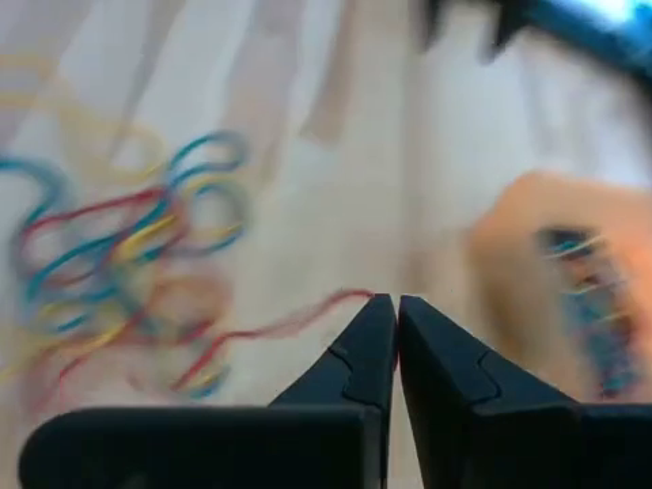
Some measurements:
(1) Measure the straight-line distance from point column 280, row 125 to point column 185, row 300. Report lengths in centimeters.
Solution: 14 cm.
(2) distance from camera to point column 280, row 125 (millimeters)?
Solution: 305 mm.
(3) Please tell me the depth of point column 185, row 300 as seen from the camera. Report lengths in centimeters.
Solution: 23 cm.
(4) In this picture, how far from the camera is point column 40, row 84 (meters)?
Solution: 0.26 m.
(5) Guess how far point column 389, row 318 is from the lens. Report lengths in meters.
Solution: 0.09 m.
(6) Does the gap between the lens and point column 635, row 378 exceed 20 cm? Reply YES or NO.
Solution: YES.
